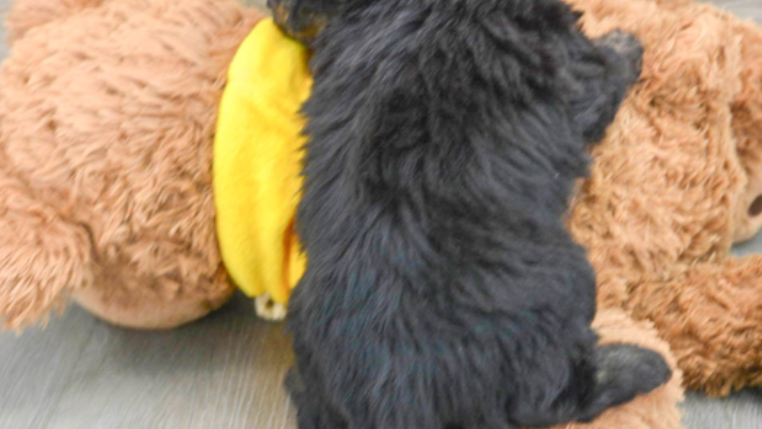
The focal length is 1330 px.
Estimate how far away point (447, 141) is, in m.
0.521
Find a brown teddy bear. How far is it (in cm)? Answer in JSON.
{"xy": [639, 223], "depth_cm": 60.5}
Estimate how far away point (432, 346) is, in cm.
51.0
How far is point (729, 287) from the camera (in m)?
0.613
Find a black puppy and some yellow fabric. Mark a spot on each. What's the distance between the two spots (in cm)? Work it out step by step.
Black puppy: pixel (442, 178), depth ~ 51.8 cm
Yellow fabric: pixel (262, 162), depth ~ 57.3 cm
Difference across the image ~ 7.8 cm
Depth difference = 57.3 - 51.8 = 5.5 cm
Straight-line distance = sqrt(difference across the image**2 + depth difference**2) = sqrt(7.8**2 + 5.5**2) = 9.5 cm
